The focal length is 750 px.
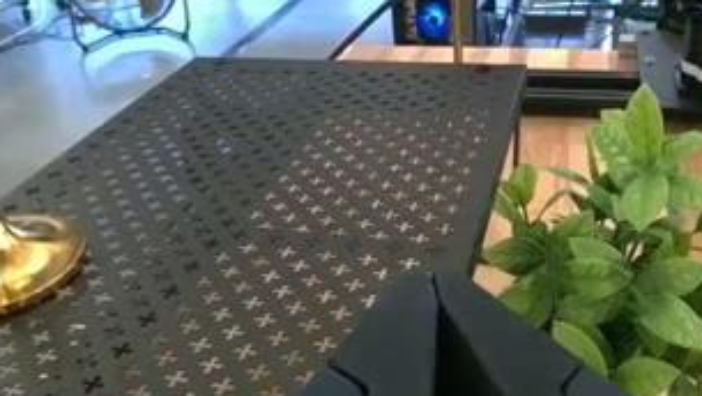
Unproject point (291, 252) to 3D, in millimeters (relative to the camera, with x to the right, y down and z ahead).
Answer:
(-23, 21, 298)

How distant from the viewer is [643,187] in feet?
0.859

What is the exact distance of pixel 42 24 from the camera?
4343 millimetres

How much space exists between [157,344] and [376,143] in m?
0.164

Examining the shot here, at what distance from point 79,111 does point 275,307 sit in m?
3.142

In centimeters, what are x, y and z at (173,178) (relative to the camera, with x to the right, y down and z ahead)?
(-8.5, -1.0, 36.2)

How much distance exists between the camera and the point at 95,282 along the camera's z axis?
28.8cm

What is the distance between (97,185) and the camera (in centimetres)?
36.1

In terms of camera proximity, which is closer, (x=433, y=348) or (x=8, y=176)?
(x=433, y=348)

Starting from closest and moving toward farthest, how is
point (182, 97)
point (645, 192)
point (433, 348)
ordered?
point (433, 348) < point (645, 192) < point (182, 97)

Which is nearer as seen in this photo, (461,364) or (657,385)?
(461,364)

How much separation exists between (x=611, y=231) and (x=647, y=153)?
33 mm

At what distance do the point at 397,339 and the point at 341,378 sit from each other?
0.036ft

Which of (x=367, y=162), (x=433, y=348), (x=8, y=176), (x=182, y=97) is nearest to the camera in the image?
(x=433, y=348)

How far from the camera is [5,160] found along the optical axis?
280.2 cm

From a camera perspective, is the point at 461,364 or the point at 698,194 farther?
the point at 698,194

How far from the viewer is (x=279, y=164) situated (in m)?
0.366

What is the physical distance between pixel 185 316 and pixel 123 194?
0.107 meters

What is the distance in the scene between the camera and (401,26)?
104.54 inches

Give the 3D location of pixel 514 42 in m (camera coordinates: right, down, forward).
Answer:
(0.614, -0.583, 2.768)

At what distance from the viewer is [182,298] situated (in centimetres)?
27.6

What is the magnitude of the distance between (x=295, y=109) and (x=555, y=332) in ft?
0.694

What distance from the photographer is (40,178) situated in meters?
0.372
